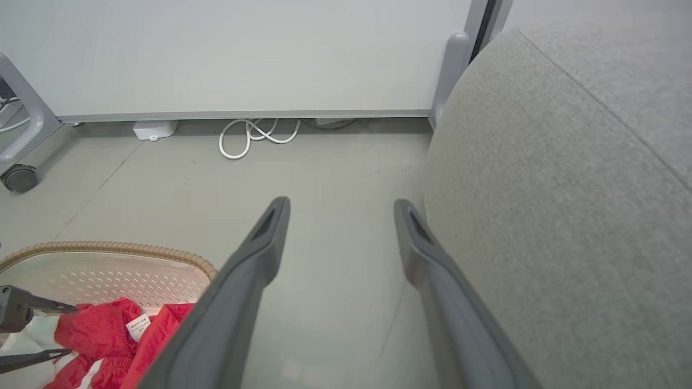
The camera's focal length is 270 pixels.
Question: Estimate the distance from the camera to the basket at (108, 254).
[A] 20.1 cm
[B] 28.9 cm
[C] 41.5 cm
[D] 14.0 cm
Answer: B

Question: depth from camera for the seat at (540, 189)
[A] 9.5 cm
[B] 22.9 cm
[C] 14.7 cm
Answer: C

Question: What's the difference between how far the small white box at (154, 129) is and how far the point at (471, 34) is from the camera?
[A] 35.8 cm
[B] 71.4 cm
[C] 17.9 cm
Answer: C

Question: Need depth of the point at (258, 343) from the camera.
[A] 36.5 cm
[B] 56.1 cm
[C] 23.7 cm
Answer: A

